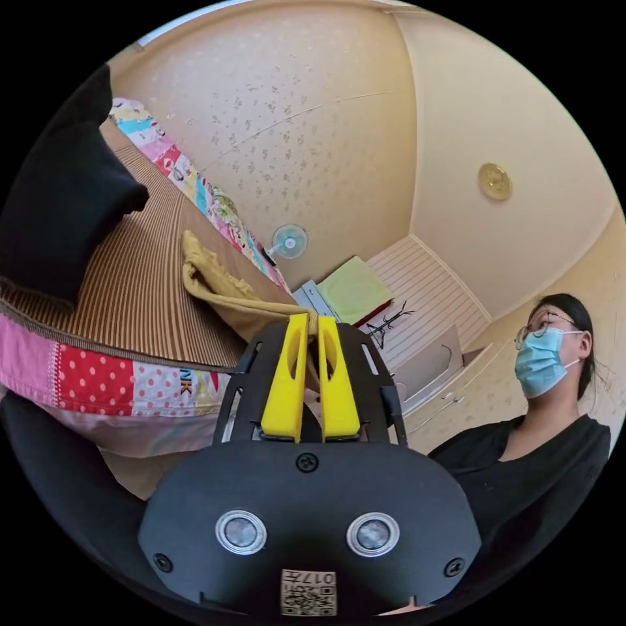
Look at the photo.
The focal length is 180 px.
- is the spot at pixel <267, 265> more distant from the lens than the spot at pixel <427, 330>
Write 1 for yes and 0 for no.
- 0
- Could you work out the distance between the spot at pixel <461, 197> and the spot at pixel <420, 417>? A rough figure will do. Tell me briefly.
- Best guess: 247cm.
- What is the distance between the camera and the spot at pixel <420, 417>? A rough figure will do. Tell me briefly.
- Maybe 138cm.
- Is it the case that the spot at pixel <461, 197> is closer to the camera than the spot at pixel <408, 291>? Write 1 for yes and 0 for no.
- 1
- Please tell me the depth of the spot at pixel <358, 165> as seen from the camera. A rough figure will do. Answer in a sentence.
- The depth is 148cm.
